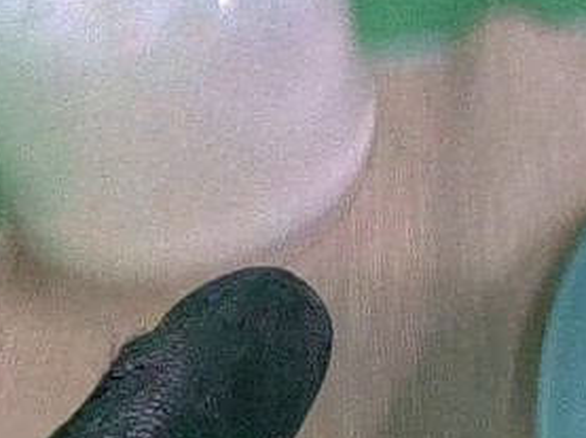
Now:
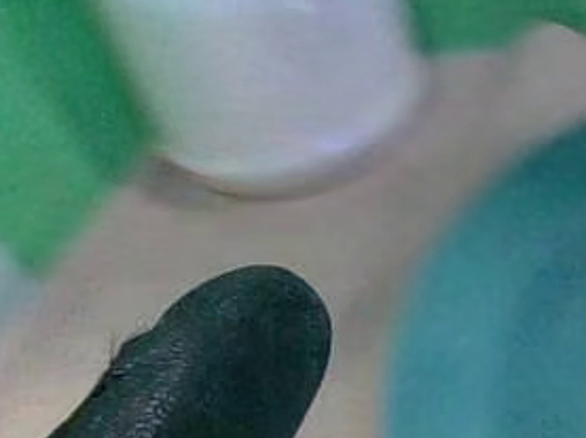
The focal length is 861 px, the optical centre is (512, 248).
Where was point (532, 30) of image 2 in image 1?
[480, 23]
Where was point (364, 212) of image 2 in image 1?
[345, 299]
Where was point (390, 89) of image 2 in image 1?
[347, 126]
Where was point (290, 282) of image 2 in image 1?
on the gripper
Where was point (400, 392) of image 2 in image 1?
out of view
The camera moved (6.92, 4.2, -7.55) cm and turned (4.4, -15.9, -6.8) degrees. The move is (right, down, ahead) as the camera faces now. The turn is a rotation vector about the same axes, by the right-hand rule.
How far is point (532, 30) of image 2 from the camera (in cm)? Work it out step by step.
In image 1: (480, 23)
Lens distortion: small
Corrected for the turn = (480, 23) rotated by (-4.4, 15.9, 6.8) degrees = (745, 99)
Shift in x = 745 - 532 = 213 px
Pixels from centre = 745 - 512 = 233 px
Depth = (focal length · move right - pixels from centre · move ahead) / shift = (861 · 6.92 - 233 · (-7.55)) / 213 = (5958.12 - (-1759.15)) / 213 = 7717.27 / 213 = 36.2 cm
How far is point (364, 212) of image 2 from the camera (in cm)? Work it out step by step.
In image 1: (345, 299)
Lens distortion: small
Corrected for the turn = (345, 299) rotated by (-4.4, 15.9, 6.8) degrees = (577, 359)
Shift in x = 577 - 364 = 213 px
Pixels from centre = 577 - 512 = 65 px
Depth = (focal length · move right - pixels from centre · move ahead) / shift = (861 · 6.92 - 65 · (-7.55)) / 213 = (5958.12 - (-490.75)) / 213 = 6448.87 / 213 = 30.3 cm
